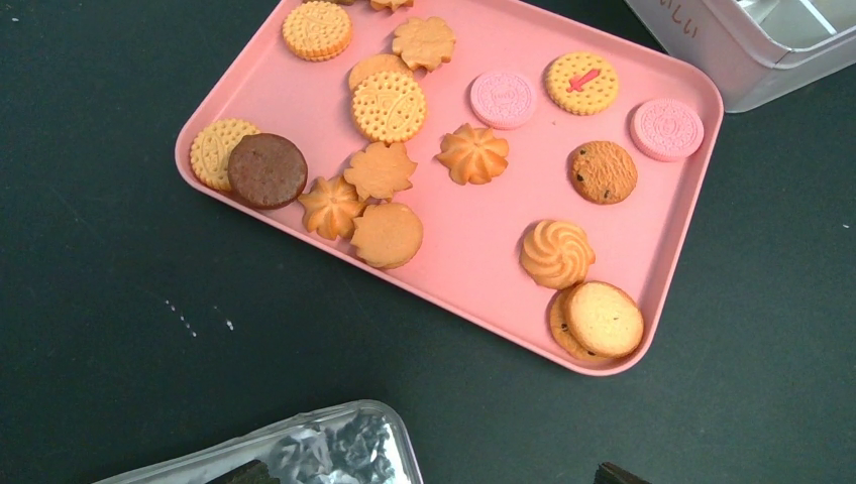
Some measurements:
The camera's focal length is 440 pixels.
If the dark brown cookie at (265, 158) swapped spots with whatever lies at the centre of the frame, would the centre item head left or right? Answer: left
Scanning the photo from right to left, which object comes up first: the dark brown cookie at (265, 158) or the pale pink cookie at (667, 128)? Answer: the pale pink cookie
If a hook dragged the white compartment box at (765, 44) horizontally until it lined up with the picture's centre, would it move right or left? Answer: left
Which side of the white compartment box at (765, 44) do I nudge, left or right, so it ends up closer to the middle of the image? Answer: right
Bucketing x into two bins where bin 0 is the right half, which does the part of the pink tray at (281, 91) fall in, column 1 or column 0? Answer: column 1
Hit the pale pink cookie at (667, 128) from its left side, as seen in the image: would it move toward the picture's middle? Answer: no
